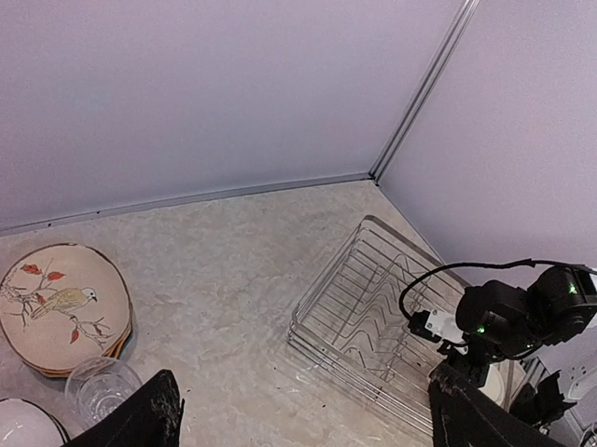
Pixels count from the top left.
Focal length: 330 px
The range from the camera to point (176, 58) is 45 centimetres.
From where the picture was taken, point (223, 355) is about 46 centimetres away.
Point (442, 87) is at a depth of 79 centimetres.
